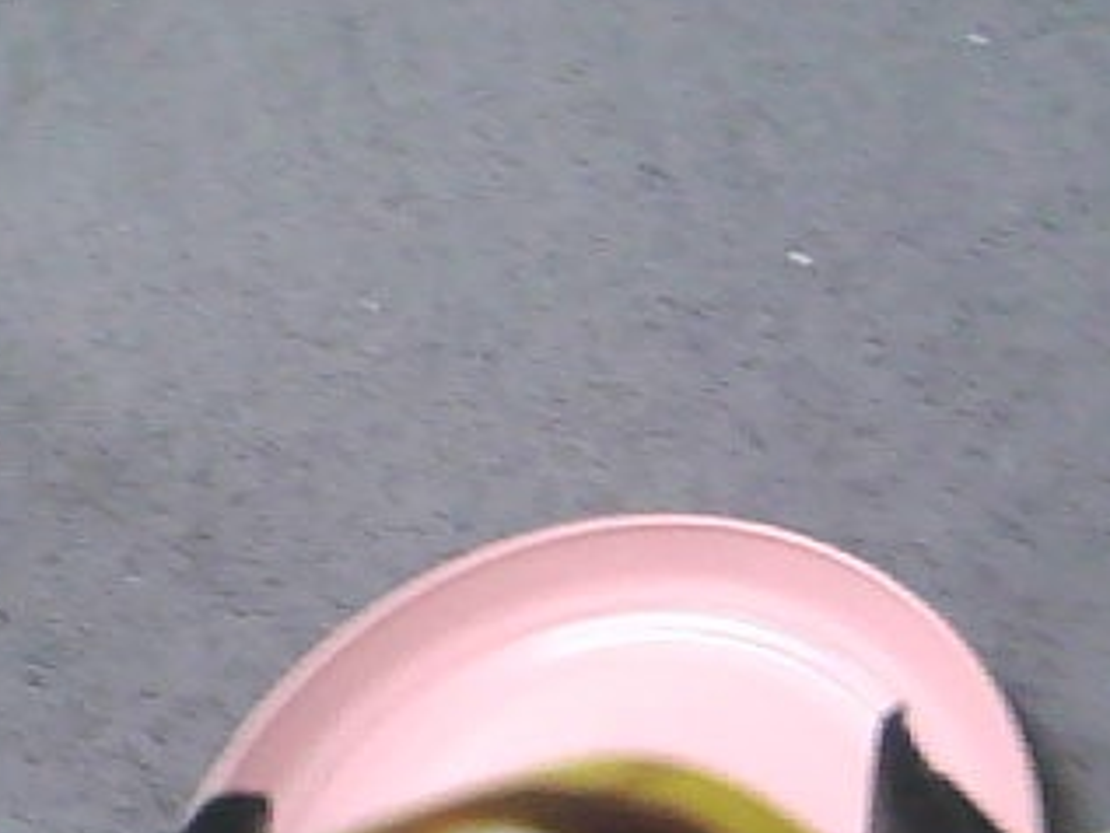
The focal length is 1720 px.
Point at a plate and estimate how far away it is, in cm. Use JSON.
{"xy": [737, 649], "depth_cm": 42.9}
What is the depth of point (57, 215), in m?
0.678
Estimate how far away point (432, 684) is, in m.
0.445
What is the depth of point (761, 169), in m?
0.578
